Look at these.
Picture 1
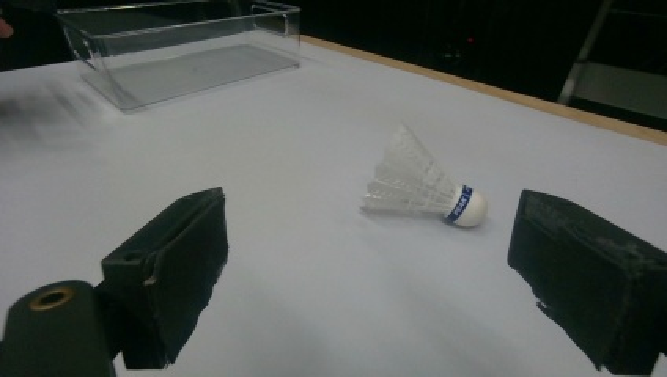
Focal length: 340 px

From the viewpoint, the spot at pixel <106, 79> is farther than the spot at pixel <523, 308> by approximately 0.162 m.
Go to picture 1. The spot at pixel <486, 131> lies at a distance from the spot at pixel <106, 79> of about 0.389 m.
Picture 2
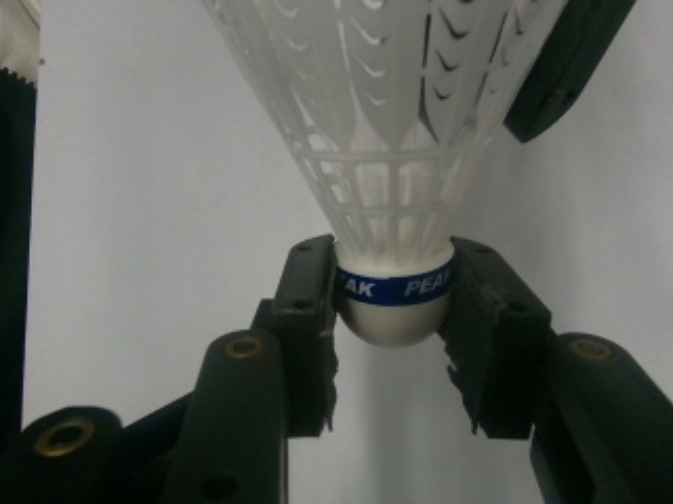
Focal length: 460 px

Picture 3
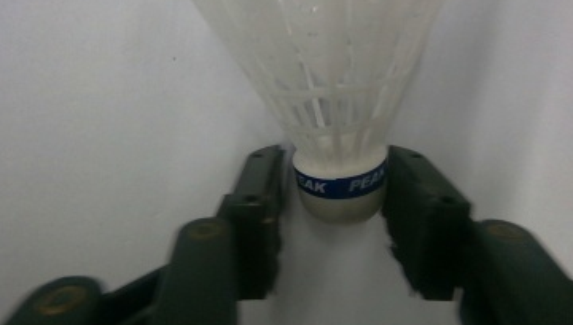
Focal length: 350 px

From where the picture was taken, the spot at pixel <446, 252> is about 0.070 m away.
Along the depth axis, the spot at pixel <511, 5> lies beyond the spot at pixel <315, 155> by 0.029 m.
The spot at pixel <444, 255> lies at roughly 0.071 m from the camera.
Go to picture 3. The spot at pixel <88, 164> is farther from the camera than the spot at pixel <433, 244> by 0.034 m.
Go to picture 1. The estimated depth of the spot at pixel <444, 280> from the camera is 0.196 m.
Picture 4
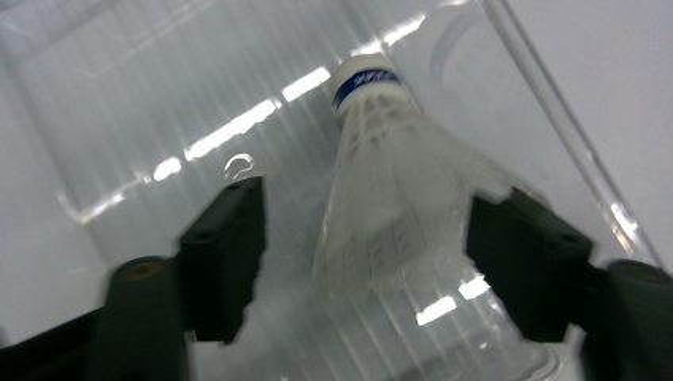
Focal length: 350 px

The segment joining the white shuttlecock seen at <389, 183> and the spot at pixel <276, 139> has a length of 0.050 m.
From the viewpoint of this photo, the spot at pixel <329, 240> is 0.141 m away.
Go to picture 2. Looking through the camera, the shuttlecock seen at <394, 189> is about 0.069 m away.
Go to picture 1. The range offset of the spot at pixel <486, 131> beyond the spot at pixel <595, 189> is 0.077 m.
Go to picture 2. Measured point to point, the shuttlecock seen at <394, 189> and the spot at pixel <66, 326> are 0.154 m apart.
